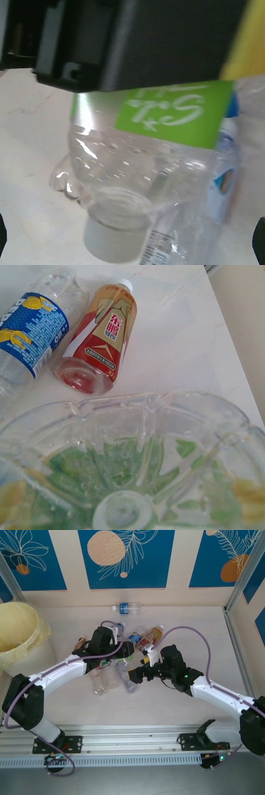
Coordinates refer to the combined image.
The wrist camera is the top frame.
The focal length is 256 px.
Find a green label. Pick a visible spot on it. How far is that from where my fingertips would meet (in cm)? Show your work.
Where the fingertips would meet: pixel (128, 227), depth ≈ 9.4 cm
Green label: pixel (169, 113), depth ≈ 9.8 cm
Ahead = object depth - fingertip depth = 9.8 - 9.4 = 0.4 cm
Right of the fingertips ≈ 1.5 cm
Down from the fingertips ≈ -4.2 cm
Straight-line distance = √(ahead² + right² + down²) = √(0.4² + 1.5² + (-4.2)²) = 4.5 cm
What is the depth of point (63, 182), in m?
0.34
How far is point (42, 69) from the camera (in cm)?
8.1
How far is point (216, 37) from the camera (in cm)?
7.4
